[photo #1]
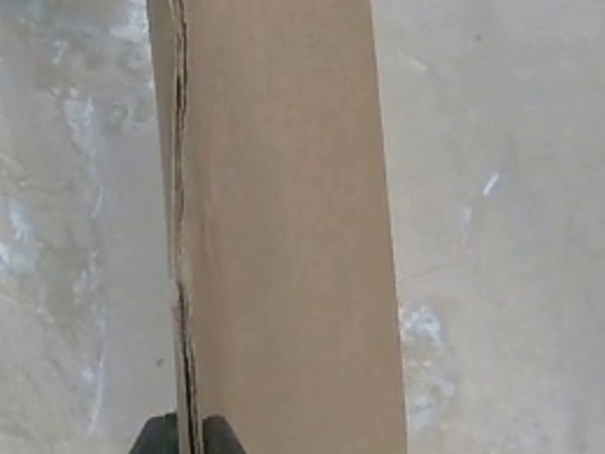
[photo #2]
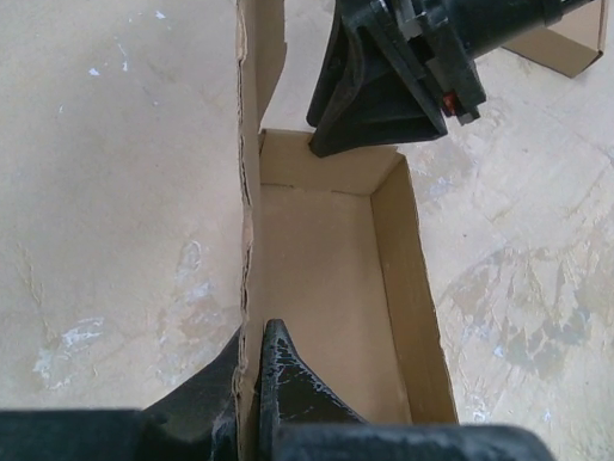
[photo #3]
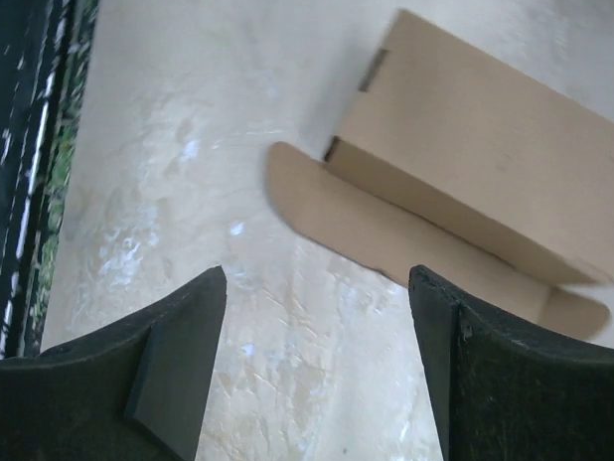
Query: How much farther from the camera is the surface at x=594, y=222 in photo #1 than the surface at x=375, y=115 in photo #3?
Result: 0.139 meters
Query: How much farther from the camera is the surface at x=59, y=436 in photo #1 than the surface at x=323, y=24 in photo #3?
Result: 0.054 meters
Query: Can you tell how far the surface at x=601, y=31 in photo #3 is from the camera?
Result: Roughly 0.295 meters
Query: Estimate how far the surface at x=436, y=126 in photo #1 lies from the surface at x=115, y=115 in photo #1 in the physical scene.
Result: Roughly 0.119 meters
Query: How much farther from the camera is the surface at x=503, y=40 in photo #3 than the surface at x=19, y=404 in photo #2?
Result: 0.043 meters
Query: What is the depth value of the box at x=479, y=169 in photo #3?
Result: Roughly 0.214 meters
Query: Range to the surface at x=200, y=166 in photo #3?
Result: Roughly 0.257 meters
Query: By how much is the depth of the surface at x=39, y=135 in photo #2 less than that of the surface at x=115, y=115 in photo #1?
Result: 0.046 meters
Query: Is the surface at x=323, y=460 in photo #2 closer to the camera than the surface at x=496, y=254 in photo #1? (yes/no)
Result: Yes
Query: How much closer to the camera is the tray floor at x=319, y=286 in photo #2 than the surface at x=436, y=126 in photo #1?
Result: 0.047 meters
